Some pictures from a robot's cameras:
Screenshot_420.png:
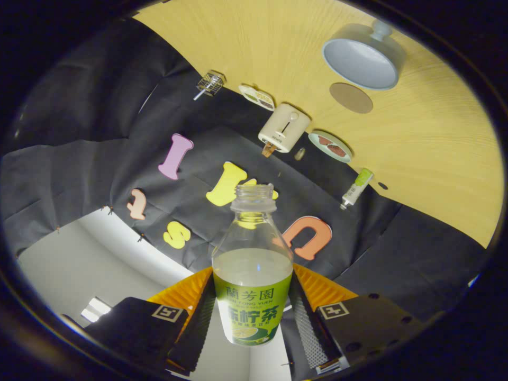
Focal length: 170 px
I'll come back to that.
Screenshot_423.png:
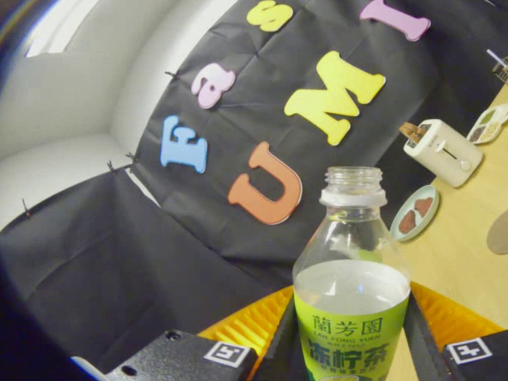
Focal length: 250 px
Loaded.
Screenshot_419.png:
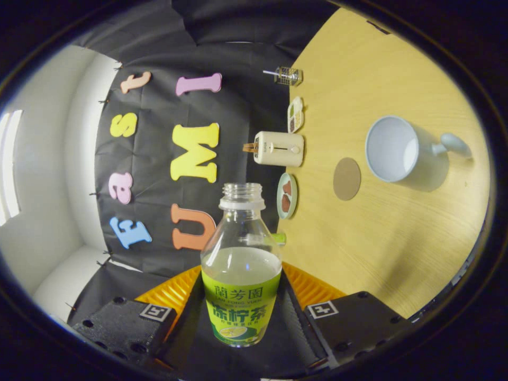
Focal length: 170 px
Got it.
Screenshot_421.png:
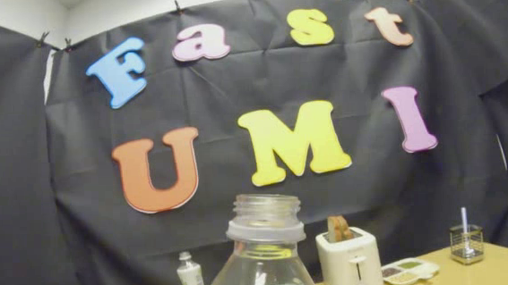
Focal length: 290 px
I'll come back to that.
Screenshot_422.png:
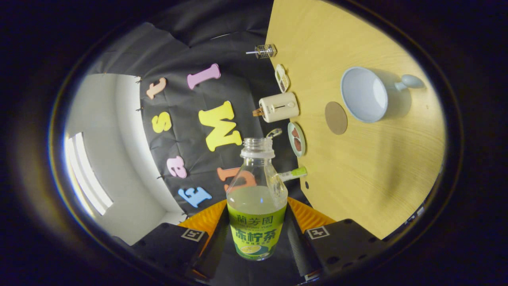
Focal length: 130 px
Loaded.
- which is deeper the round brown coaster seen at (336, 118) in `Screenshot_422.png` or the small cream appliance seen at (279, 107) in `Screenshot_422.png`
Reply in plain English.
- Comparing the small cream appliance seen at (279, 107) in `Screenshot_422.png` and the round brown coaster seen at (336, 118) in `Screenshot_422.png`, the more distant object is the small cream appliance.
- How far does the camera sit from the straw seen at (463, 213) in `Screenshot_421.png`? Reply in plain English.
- The straw seen at (463, 213) in `Screenshot_421.png` sits 27.0 in from the camera.
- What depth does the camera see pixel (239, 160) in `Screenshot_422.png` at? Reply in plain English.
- Relative to the camera, pixel (239, 160) in `Screenshot_422.png` sits at a depth of 37.0 in.
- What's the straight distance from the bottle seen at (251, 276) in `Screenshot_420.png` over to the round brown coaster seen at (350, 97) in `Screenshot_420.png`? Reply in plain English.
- The 3D distance between the bottle seen at (251, 276) in `Screenshot_420.png` and the round brown coaster seen at (350, 97) in `Screenshot_420.png` comes to 16.9 in.
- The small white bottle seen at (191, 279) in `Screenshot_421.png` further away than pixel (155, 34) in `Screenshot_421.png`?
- no
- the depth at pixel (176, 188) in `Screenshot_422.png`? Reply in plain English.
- The depth of pixel (176, 188) in `Screenshot_422.png` is 41.4 in.
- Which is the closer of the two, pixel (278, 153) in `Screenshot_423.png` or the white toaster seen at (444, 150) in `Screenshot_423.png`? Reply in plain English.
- Between pixel (278, 153) in `Screenshot_423.png` and the white toaster seen at (444, 150) in `Screenshot_423.png`, the one closer to the camera is the white toaster seen at (444, 150) in `Screenshot_423.png`.
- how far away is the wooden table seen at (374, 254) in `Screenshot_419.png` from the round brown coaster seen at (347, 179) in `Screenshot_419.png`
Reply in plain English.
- A straight line from the round brown coaster seen at (347, 179) in `Screenshot_419.png` to the wooden table seen at (374, 254) in `Screenshot_419.png` would be 8.5 in long.
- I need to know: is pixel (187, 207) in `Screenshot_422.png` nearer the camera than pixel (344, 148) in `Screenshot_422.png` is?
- no
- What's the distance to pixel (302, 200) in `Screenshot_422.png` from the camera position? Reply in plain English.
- The range from the camera to pixel (302, 200) in `Screenshot_422.png` is 37.2 in.
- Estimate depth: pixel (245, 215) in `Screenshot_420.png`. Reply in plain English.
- The distance from the camera to pixel (245, 215) in `Screenshot_420.png` comes out to 4.3 in.
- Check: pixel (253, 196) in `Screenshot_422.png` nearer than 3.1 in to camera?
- no
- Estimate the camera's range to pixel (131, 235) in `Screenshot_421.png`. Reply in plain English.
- From the look of it, pixel (131, 235) in `Screenshot_421.png` is 33.6 in from the camera.
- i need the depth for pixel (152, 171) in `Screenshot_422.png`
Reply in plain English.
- The depth of pixel (152, 171) in `Screenshot_422.png` is 40.4 in.
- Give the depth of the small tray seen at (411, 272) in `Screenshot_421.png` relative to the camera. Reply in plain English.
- The small tray seen at (411, 272) in `Screenshot_421.png` lies at roughly 23.8 in from the camera.
